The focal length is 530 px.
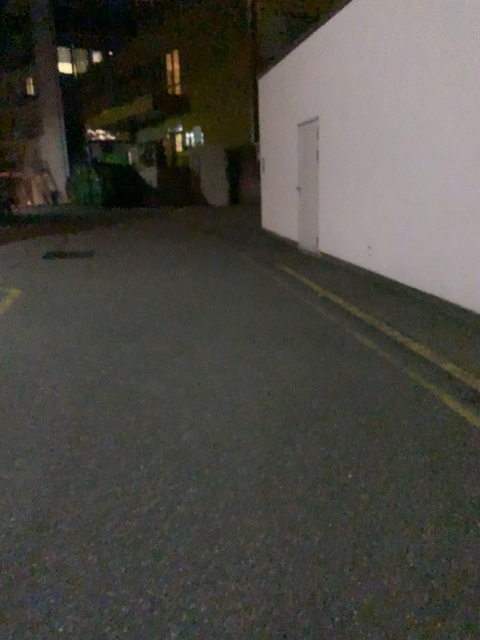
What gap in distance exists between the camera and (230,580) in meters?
1.89

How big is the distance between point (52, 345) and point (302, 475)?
9.03 feet

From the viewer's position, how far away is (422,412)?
319cm

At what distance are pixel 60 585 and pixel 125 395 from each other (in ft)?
5.47

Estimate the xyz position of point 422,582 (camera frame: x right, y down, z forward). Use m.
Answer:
(0.64, 0.94, 1.87)

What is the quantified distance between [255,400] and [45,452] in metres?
1.28

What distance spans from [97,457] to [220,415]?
0.77m

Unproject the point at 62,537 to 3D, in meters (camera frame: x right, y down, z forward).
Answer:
(-0.70, 0.89, 2.12)

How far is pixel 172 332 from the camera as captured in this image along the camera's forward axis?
4746mm

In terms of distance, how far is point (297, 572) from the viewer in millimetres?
1918

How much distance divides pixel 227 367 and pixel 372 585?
2.21 meters

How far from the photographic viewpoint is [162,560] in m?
1.99

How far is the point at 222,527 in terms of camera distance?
2.16 metres

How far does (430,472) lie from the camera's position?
101 inches

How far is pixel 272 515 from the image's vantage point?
88.2 inches

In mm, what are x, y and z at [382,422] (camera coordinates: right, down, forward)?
(824, 629, 3066)

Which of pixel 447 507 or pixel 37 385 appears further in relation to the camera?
pixel 37 385

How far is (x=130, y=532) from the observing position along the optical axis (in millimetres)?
2141

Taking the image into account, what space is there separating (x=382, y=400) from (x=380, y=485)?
978 mm
